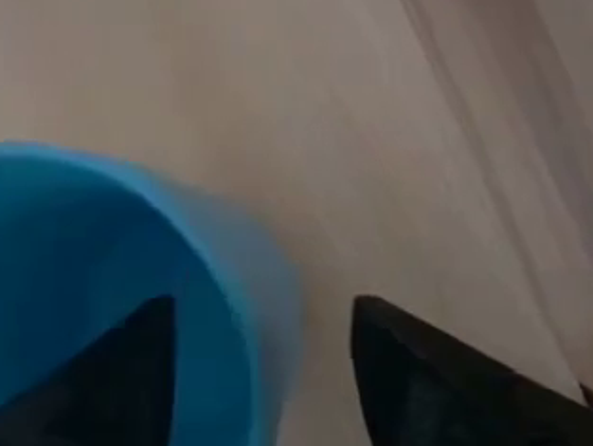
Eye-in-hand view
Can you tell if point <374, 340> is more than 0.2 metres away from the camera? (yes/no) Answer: No.
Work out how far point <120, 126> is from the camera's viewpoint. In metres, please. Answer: 0.20 metres.
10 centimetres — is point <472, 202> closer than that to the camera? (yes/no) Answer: No.
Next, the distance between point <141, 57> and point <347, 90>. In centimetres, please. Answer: 7 centimetres.
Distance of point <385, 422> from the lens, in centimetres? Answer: 9 centimetres.
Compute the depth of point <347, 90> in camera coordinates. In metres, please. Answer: 0.19 metres.
